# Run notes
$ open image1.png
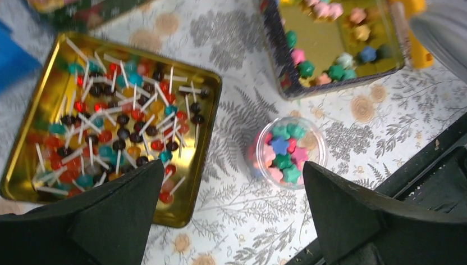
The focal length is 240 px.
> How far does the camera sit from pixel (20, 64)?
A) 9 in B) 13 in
A
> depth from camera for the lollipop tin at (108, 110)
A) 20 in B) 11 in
B
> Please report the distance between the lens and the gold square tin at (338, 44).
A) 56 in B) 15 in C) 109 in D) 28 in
B
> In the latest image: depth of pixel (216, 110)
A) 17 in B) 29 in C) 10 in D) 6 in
C
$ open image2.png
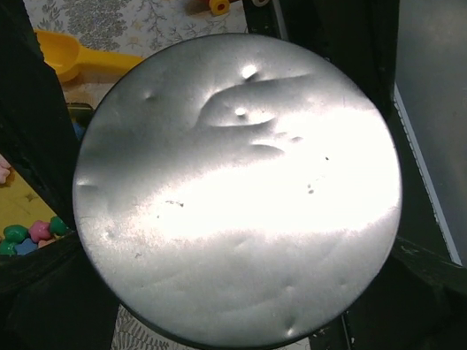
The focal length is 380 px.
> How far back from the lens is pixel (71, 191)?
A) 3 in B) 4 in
B
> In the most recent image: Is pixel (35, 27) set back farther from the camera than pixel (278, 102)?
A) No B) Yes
B
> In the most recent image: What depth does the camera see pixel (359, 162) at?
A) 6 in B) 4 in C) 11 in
B
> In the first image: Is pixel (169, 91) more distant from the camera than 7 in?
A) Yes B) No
A
